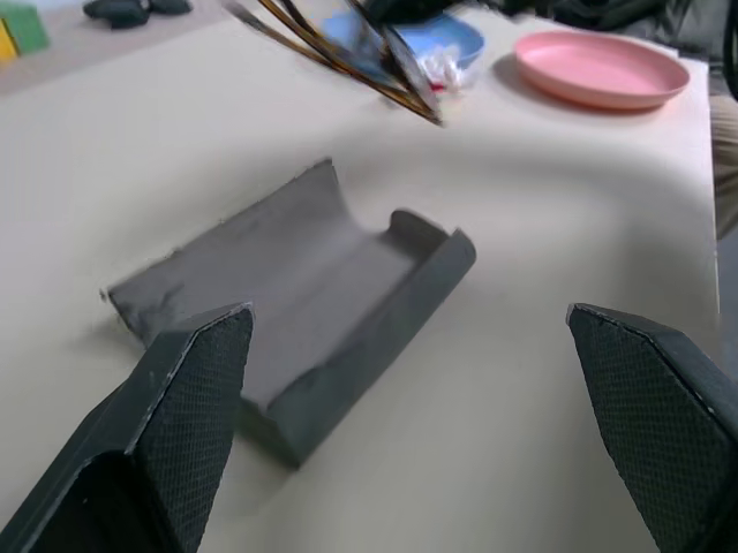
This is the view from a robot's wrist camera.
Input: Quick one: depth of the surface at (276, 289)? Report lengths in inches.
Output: 10.0
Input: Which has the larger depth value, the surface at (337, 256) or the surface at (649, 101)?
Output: surface at (649, 101)
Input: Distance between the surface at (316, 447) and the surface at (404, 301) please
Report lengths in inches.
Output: 3.1
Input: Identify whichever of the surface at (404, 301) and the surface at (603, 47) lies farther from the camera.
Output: surface at (603, 47)
